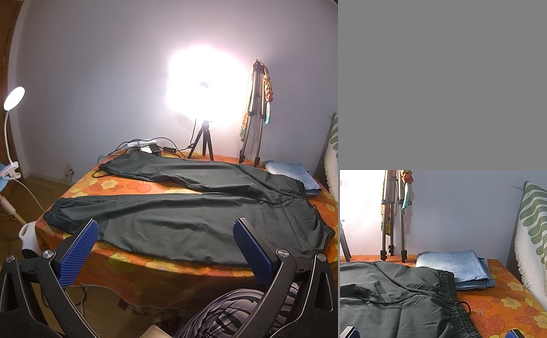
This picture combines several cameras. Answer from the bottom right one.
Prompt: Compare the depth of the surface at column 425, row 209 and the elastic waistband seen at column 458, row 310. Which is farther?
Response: The farther one is the surface at column 425, row 209.

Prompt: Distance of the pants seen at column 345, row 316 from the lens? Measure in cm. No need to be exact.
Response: Roughly 31 centimeters.

